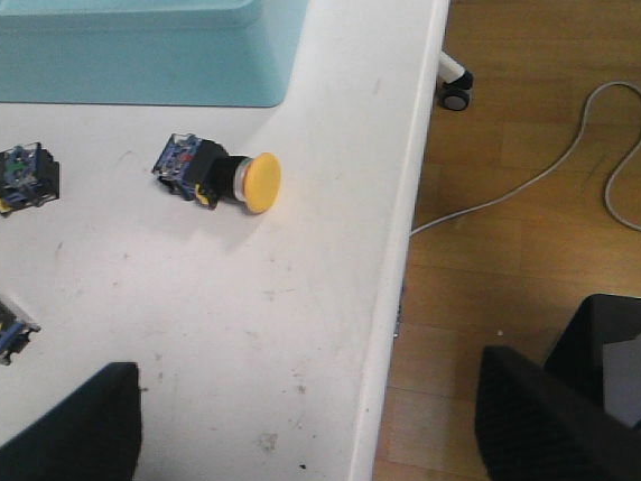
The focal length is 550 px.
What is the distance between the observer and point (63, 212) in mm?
383

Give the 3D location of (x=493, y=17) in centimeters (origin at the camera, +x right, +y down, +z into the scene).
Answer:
(41.3, -53.2, 128.7)

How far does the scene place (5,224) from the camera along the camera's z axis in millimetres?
388

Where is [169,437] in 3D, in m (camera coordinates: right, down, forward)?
(-0.081, 0.105, 0.304)

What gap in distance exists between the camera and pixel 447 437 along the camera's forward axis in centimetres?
96.7

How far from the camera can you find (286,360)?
0.308 m

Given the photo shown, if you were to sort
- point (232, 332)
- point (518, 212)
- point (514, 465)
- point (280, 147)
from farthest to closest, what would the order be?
point (518, 212) → point (280, 147) → point (232, 332) → point (514, 465)

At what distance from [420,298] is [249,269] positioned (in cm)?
77.5

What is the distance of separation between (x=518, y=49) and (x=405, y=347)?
72.9 centimetres

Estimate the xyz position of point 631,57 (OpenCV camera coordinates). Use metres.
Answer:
(0.676, -0.397, 1.179)

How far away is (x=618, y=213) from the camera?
1059 mm

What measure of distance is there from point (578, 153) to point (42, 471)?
1210 millimetres

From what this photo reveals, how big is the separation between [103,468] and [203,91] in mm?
324

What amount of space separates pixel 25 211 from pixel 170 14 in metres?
0.183

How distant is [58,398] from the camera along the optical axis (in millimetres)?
326

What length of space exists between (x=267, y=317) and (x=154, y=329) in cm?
7.0

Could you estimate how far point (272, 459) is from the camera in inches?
11.42

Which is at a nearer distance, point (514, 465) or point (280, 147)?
point (514, 465)

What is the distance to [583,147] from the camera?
112.2 centimetres

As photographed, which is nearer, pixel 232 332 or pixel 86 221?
pixel 232 332

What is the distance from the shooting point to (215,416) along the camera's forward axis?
0.304m

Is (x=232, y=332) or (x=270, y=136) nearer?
(x=232, y=332)

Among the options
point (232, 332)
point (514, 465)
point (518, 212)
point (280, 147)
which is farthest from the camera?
point (518, 212)
